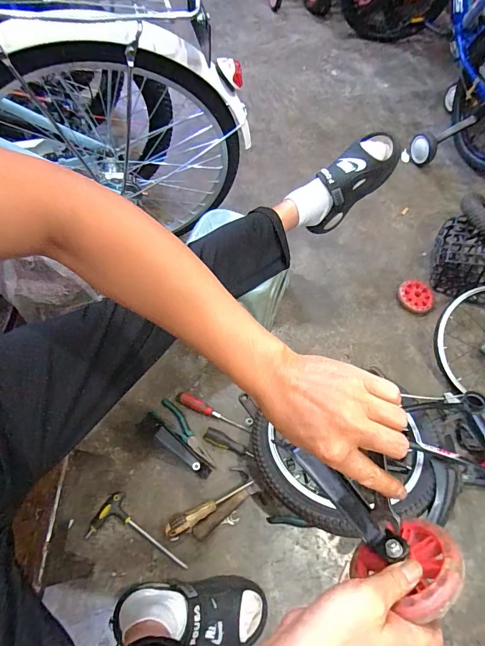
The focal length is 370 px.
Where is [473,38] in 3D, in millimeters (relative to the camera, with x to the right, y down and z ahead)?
(793, -976, 1258)

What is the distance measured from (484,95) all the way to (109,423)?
5.010ft

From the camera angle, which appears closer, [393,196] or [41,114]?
[41,114]

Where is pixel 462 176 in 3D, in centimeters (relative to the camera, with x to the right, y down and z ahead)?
(81.9, -54.7, 136.8)

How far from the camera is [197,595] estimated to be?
65.2cm

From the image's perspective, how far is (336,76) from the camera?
158.7 cm

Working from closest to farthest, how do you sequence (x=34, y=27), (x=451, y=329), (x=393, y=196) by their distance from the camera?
(x=34, y=27), (x=451, y=329), (x=393, y=196)

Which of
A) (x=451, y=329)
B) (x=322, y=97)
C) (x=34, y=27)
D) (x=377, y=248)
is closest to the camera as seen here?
(x=34, y=27)

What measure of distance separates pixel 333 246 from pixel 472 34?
35.77 inches

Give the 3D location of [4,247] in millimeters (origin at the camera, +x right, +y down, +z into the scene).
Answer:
(-172, -55, 265)

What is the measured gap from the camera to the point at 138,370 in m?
0.640

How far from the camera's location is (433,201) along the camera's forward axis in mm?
1277

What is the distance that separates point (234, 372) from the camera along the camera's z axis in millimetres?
339

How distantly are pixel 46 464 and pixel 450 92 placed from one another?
1.850 metres

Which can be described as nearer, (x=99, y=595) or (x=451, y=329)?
(x=99, y=595)

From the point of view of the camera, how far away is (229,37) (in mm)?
1601

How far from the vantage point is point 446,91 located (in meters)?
1.493

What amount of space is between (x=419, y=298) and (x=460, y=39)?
98.6 cm

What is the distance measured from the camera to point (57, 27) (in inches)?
19.00

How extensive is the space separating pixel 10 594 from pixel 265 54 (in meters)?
1.913

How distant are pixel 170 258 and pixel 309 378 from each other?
16.2cm

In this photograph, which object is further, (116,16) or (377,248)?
(377,248)

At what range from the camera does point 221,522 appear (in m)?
0.771
